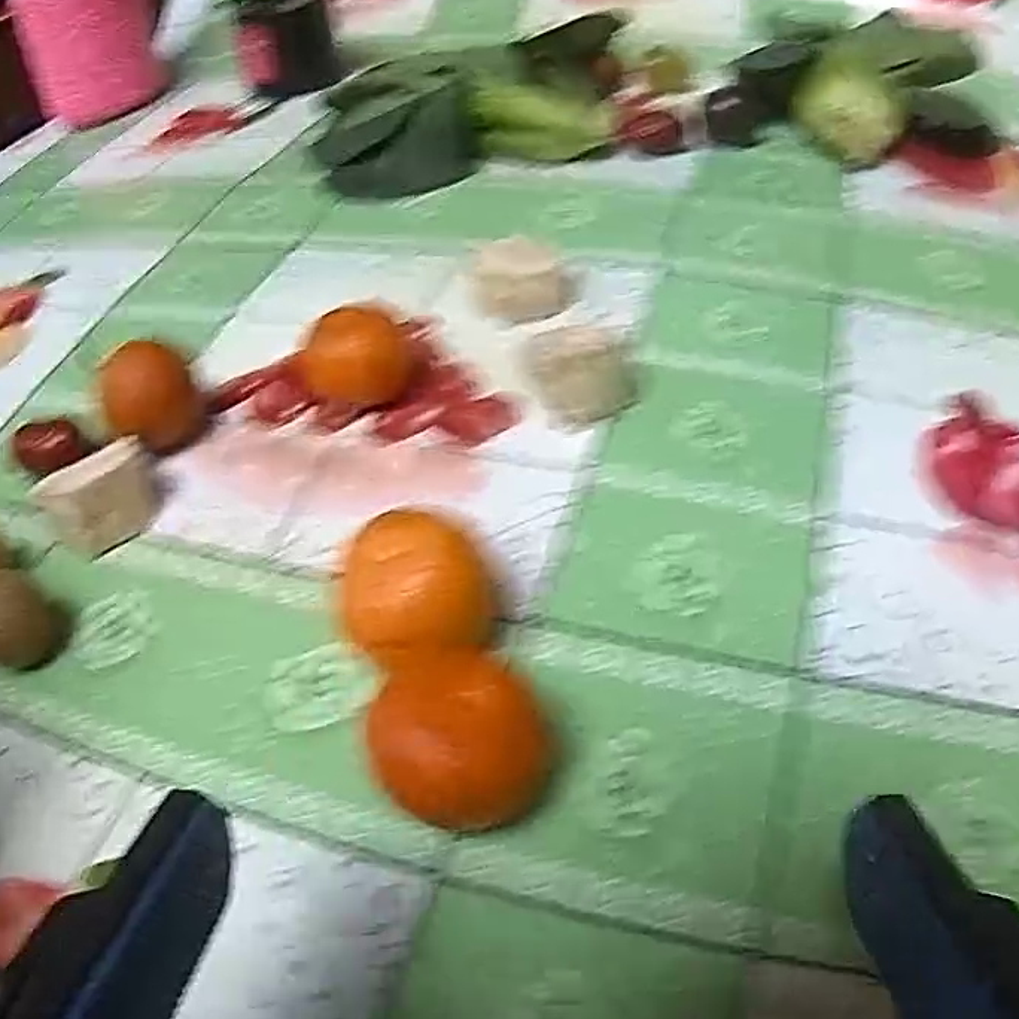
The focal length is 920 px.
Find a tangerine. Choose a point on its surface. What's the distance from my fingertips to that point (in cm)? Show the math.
Where the fingertips would meet: at (541, 809), depth ≈ 12.9 cm
Tangerine: at (356, 361), depth ≈ 23.5 cm
Ahead = object depth - fingertip depth = 23.5 - 12.9 = 10.6 cm
Right of the fingertips ≈ -4.8 cm
Down from the fingertips ≈ -8.8 cm
Total distance = √(ahead² + right² + down²) = √(10.6² + (-4.8)² + (-8.8)²) = 14.6 cm
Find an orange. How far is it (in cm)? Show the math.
Position in the image: (455, 730)
Edge pixels: (427, 653), (486, 828)
Size in the image = √((486 - 427)² + (828 - 653)²) = 185 px
True size ≈ 3.3 cm
Depth = focal length × true size / size in the image = 920 × 3.3 / 185 = 16.4 cm
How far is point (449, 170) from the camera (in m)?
0.338
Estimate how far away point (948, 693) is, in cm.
17.6
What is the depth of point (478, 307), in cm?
27.1
